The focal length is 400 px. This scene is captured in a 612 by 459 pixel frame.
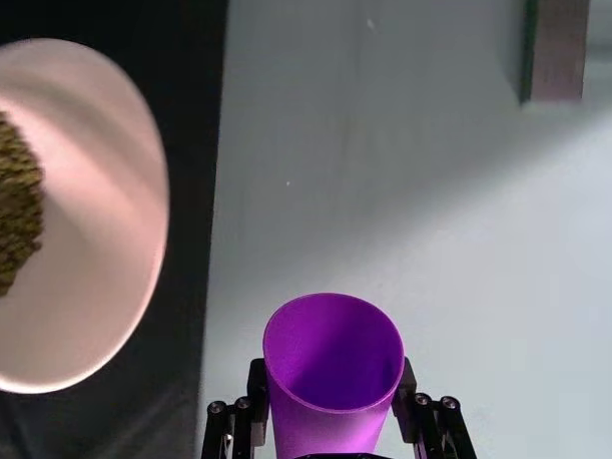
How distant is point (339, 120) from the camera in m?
0.771

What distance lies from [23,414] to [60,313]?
92mm

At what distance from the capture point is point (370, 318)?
0.160 metres

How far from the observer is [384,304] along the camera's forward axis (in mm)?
770

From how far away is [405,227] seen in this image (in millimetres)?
761

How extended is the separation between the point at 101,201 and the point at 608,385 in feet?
2.918

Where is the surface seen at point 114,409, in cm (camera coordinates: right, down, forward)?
(-15.7, 14.8, 32.1)

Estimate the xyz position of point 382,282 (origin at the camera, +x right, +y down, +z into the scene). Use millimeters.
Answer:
(148, 102, 769)

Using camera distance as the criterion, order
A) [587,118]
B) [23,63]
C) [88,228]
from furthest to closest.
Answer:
[587,118] > [88,228] > [23,63]

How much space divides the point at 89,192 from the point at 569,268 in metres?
0.799

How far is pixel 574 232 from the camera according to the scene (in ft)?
2.378

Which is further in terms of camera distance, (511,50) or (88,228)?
(511,50)

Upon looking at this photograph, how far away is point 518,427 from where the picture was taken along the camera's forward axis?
2.444 ft

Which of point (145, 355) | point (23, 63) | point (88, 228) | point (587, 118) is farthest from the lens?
point (587, 118)

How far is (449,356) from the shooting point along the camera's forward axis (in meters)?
0.757

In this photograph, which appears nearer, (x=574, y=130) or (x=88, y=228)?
(x=88, y=228)

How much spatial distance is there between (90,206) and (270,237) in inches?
23.04

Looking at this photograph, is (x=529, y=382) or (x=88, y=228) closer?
(x=88, y=228)

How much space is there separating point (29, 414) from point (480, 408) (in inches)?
29.94

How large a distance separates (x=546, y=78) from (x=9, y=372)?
2.778 feet

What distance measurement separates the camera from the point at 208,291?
0.820m

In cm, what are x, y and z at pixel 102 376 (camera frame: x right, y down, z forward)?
(-15.8, 11.4, 30.3)

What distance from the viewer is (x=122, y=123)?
0.189 metres
